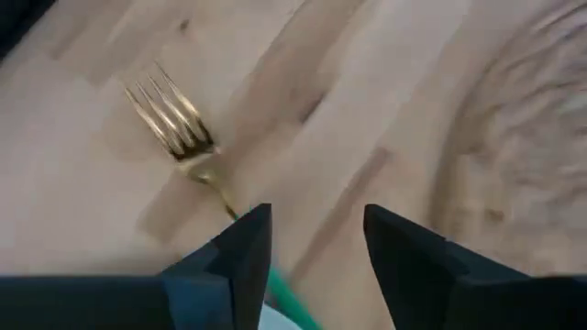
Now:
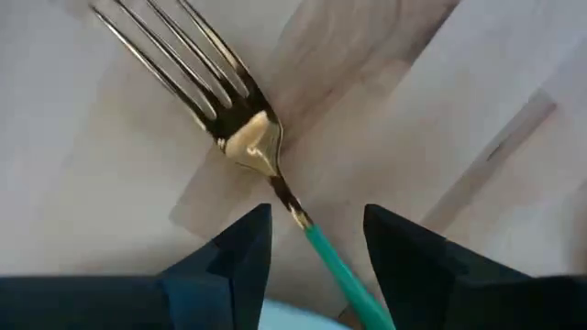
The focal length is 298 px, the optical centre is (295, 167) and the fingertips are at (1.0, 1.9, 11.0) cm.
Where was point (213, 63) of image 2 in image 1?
[182, 117]
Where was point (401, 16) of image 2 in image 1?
[295, 96]
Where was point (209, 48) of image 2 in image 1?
[181, 107]
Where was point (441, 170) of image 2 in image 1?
[327, 193]
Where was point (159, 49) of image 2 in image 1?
[150, 106]
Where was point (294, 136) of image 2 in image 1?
[233, 166]
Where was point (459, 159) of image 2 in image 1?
[335, 186]
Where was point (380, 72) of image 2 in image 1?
[284, 128]
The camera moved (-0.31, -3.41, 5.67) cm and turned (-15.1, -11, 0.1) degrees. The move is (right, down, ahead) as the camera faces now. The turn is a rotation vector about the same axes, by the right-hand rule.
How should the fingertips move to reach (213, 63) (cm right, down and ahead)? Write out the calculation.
Same point in image 1: (182, 117)
Lens distortion: small
Corrected for the turn = (182, 117) rotated by (15.1, 11, -0.1) degrees = (237, 36)
Shift in y = 36 - 63 = -27 px
Pixels from centre = 36 - 167 = -131 px
Depth = (focal length * move down - pixels from centre * move ahead) / shift = (298 * (-3.41) - (-131) * 5.67) / (-27) = (-1016.18 - (-742.77)) / (-27) = -273.41 / (-27) = 10.1 cm
Right of the camera = (x - centre x) * depth / focal length = (213 - 295) * 10.1 / 298 = -2.8 cm
Down from the camera = (y - centre y) * depth / focal length = (63 - 167) * 10.1 / 298 = -3.5 cm
Offset = (right, down, depth) - fingertips = (-2.8, -3.5, 10.1) - (1.0, 1.9, 11.0) = (-3.8, -5.4, -0.9) cm
Between the fingers? no
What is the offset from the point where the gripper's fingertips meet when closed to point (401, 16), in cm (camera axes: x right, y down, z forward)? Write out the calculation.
Same point in image 1: (295, 96)
Lens distortion: small
Corrected for the turn = (295, 96) rotated by (15.1, 11, -0.1) degrees = (356, 2)
Shift in x = 356 - 401 = -45 px
Pixels from centre = 356 - 295 = 61 px
Depth = (focal length * move right - pixels from centre * move ahead) / shift = (298 * (-0.31) - 61 * 5.67) / (-45) = (-92.38 - 345.87) / (-45) = -438.25 / (-45) = 9.7 cm
Right of the camera = (x - centre x) * depth / focal length = (401 - 295) * 9.7 / 298 = 3.5 cm
Down from the camera = (y - centre y) * depth / focal length = (16 - 167) * 9.7 / 298 = -4.9 cm
Offset = (right, down, depth) - fingertips = (3.5, -4.9, 9.7) - (1.0, 1.9, 11.0) = (2.5, -6.8, -1.3) cm
Between the fingers? no
